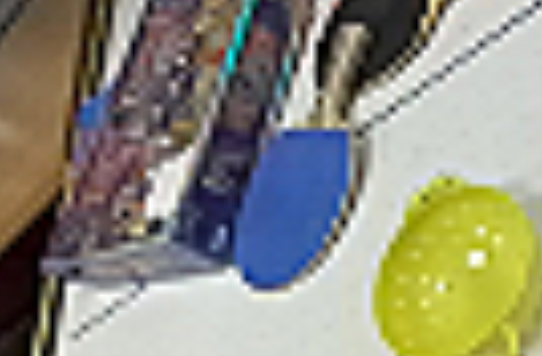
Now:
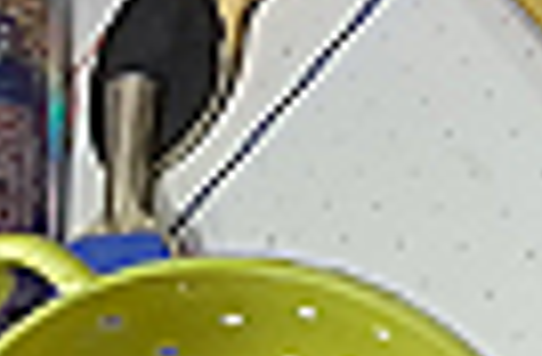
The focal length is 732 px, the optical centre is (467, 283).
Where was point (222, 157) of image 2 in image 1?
[402, 90]
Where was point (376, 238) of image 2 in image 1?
[489, 157]
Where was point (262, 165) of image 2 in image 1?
[428, 101]
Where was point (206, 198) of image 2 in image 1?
[385, 115]
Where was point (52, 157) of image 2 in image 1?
[284, 70]
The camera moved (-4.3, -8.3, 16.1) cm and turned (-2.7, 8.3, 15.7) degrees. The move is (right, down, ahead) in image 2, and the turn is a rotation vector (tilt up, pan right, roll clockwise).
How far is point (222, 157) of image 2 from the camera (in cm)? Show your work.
Match in image 1: (402, 90)
Lens distortion: small
With the camera's turn undone = (402, 90) rotated by (2.7, -8.3, -15.7) degrees = (235, 88)
Shift in y = 88 - 157 = -69 px
Pixels from centre = 88 - 283 = -195 px
Depth = (focal length * move down - pixels from centre * move ahead) / shift = (732 * (-8.3) - (-195) * 16.1) / (-69) = (-6075.6 - (-3139.5)) / (-69) = -2936.1 / (-69) = 42.6 cm
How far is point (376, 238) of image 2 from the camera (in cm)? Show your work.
Match in image 1: (489, 157)
Lens distortion: small
With the camera's turn undone = (489, 157) rotated by (2.7, -8.3, -15.7) degrees = (343, 133)
Shift in y = 133 - 238 = -105 px
Pixels from centre = 133 - 283 = -150 px
Depth = (focal length * move down - pixels from centre * move ahead) / shift = (732 * (-8.3) - (-150) * 16.1) / (-105) = (-6075.6 - (-2415)) / (-105) = -3660.6 / (-105) = 34.9 cm
